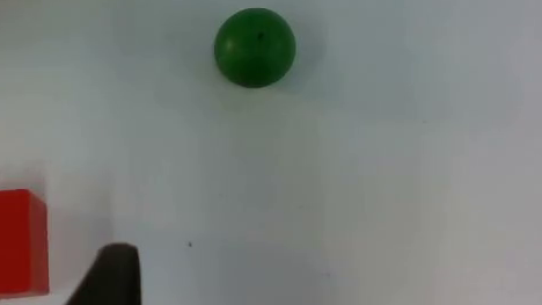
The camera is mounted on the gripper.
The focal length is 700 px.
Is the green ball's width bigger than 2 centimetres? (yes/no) yes
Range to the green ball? approx. 37.4 centimetres
